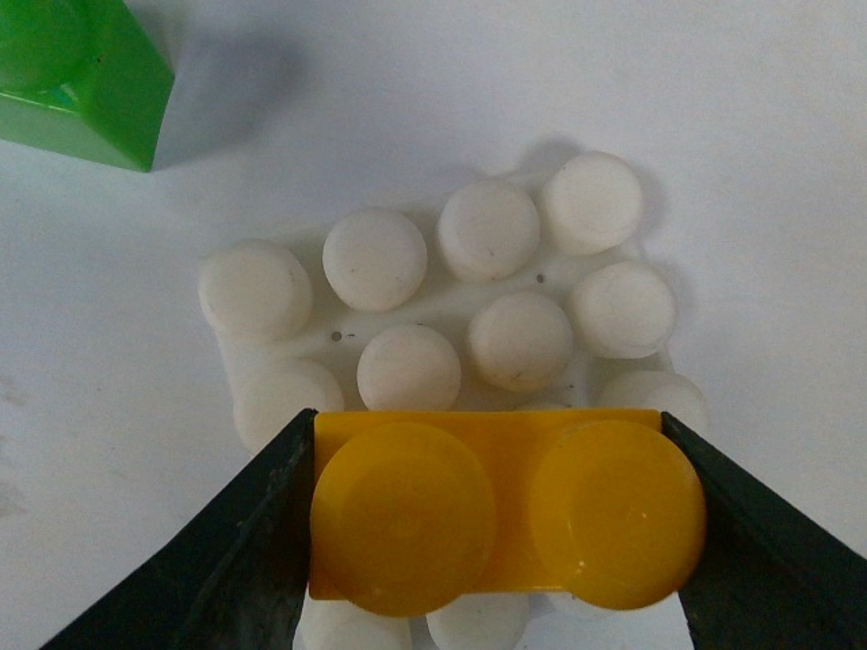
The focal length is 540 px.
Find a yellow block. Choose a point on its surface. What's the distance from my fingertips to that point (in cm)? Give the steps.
Where the fingertips would meet: pixel (487, 430), depth: about 10.2 cm
Yellow block: pixel (440, 507), depth: about 7.4 cm
Forward = object depth - fingertip depth = 7.4 - 10.2 = -2.8 cm
Right of the fingertips: about -0.9 cm
Down from the fingertips: about 0.5 cm
Total distance = sqrt(forward^2 + right^2 + down^2) = sqrt((-2.8)^2 + (-0.9)^2 + 0.5^2) = 3.0 cm
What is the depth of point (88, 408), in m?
0.147
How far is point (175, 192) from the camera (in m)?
0.156
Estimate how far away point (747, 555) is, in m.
0.073
